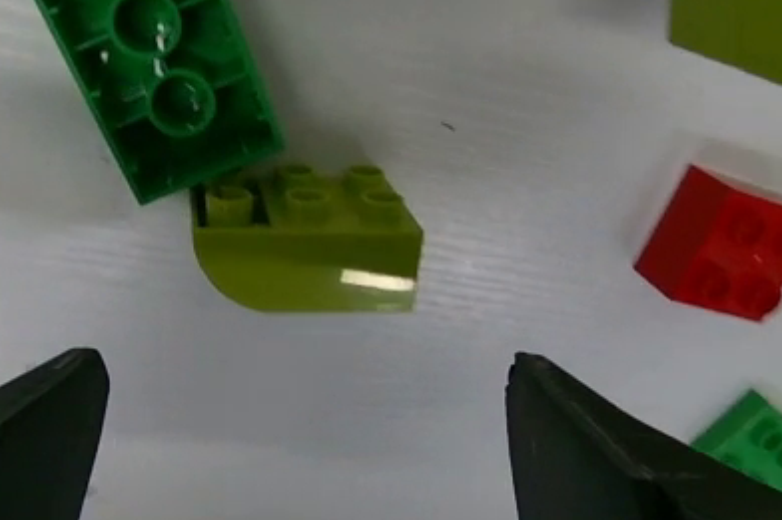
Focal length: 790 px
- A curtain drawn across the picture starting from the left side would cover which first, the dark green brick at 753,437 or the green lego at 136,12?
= the green lego
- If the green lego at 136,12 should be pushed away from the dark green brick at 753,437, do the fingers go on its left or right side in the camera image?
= right
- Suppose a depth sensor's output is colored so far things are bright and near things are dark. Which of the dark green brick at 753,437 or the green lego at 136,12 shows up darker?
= the green lego
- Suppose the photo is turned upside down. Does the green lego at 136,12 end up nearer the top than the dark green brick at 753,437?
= no
